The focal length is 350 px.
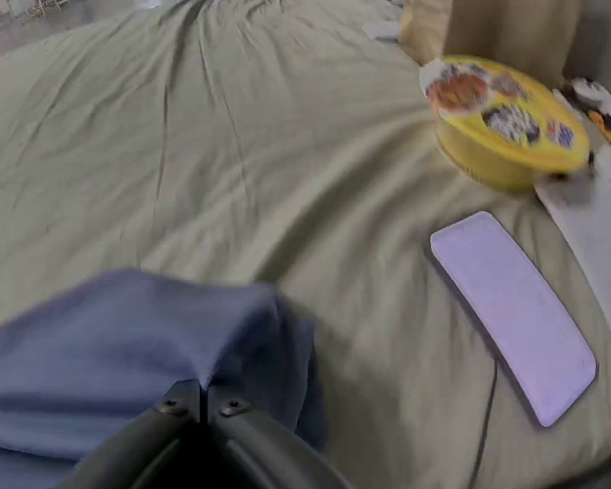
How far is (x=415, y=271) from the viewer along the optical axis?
25.4 centimetres

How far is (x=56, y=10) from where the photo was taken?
3.478 m

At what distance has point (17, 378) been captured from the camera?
0.452 ft

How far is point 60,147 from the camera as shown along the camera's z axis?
346 mm

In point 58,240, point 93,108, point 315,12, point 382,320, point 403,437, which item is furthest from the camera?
point 315,12

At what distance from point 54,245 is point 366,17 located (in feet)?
2.195

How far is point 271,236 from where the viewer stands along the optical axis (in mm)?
268

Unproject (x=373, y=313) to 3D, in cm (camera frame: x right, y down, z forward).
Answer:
(4.6, 4.5, 23.2)

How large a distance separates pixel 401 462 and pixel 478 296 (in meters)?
0.125

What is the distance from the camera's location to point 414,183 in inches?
12.21

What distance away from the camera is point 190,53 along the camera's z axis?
0.503 meters

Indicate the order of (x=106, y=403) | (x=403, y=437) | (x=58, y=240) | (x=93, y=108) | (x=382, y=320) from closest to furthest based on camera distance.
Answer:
1. (x=106, y=403)
2. (x=403, y=437)
3. (x=382, y=320)
4. (x=58, y=240)
5. (x=93, y=108)

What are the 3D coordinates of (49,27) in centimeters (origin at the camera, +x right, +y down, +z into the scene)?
(-291.4, -275.3, 289.9)

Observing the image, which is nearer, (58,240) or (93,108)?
(58,240)

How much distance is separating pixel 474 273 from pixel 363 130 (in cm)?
18.6

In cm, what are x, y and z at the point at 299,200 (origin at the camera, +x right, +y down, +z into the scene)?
(-0.4, -3.6, 29.2)

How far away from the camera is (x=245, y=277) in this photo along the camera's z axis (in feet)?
0.800

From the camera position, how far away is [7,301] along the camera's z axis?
0.214 m

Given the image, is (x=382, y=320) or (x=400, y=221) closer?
(x=382, y=320)

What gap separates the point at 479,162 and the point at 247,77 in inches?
12.03

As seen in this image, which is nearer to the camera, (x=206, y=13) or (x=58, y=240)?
(x=58, y=240)

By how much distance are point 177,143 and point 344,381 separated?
0.284 metres

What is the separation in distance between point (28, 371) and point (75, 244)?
0.475ft
